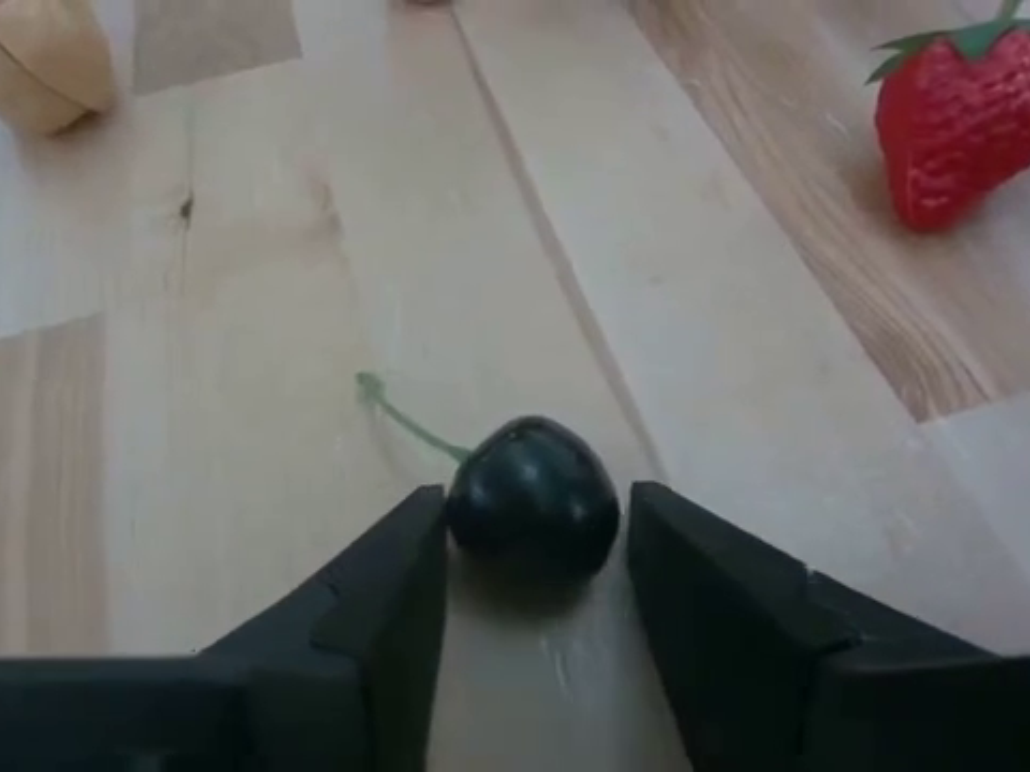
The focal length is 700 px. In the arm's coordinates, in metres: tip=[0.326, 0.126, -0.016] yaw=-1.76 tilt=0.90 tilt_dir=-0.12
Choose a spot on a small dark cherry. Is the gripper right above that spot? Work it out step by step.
Small dark cherry: pixel (531, 494)
Going straight down, the gripper lands at: (539, 509)
Error right in the picture ≈ -0.001 m
Error up in the picture ≈ -0.003 m
Picture right, in the arm's axes = (cos(yaw), sin(yaw)) = (cos(-1.76), sin(-1.76)) = (-0.188, -0.982)
Picture up, in the arm's axes = (-sin(yaw), cos(yaw)) = (0.982, -0.188)
Move = error right * picture right + error up * picture up = -0.001 * (-0.188, -0.982) + (-0.003) * (0.982, -0.188) = (-0.003, 0.002) m
New position = tip + move = (0.326, 0.126) + (-0.003, 0.002) = (0.323, 0.128) m
Distance to move = sqrt((-0.003)^2 + 0.002^2) = 0.004 m
Lined up (within 0.02 m)? 0.004 < 0.02, so yes
